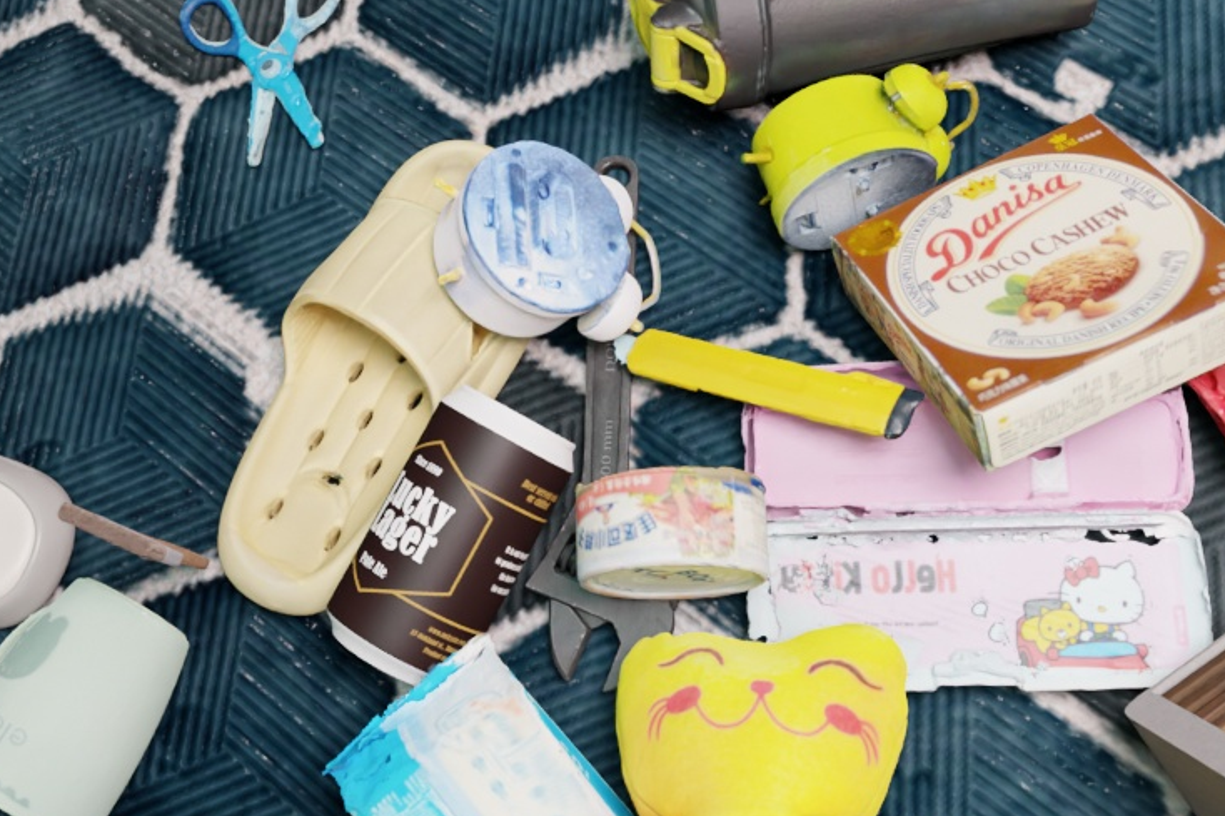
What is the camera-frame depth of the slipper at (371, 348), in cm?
75.7
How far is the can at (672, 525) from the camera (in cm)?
67.9
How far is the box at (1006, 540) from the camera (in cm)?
70.0
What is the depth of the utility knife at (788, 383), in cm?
71.8
